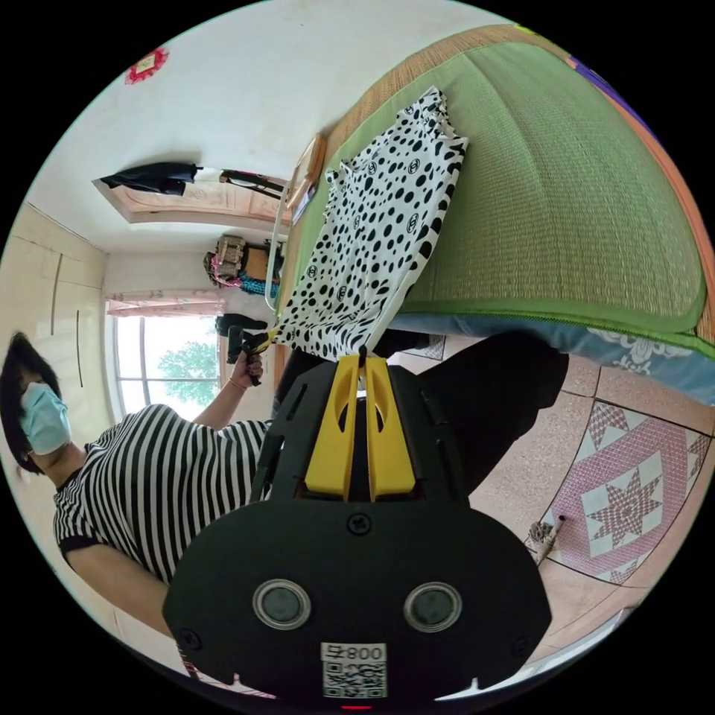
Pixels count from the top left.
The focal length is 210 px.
Query: Tell me if pixel column 249, row 297 is beyond 1.7 meters from the camera. Answer yes or no.
Result: Yes.
Query: Pixel column 305, row 448 and pixel column 220, row 217: which is further from the camera?
Result: Pixel column 220, row 217.
Query: Where along the depth axis is pixel column 229, row 214, counting from the camera?
Result: 1.74 meters.
Query: Judging by depth only, is pixel column 417, row 430 nearer to the viewer than pixel column 178, row 300? Answer yes or no.
Result: Yes.
Query: Could you check if pixel column 195, row 324 is closer to the camera than 1 meter? Answer yes or no.
Result: No.
Query: How far would I have to move to get from pixel column 220, row 217 to pixel column 417, row 430 in a straight line?
Result: 2.83 meters.
Query: Pixel column 229, row 214 to pixel column 249, row 297, how far?
Result: 1.34 meters.
